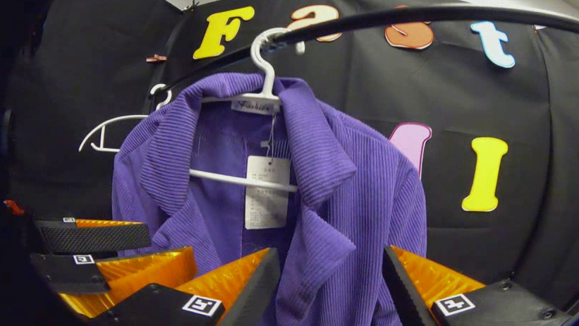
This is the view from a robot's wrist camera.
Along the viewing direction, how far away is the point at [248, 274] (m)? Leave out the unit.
0.115
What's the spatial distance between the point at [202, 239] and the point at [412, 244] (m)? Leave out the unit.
0.223
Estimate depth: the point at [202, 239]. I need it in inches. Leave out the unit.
8.2
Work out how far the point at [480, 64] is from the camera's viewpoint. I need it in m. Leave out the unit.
0.532
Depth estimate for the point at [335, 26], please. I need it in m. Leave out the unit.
0.166
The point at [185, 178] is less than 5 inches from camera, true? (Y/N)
N
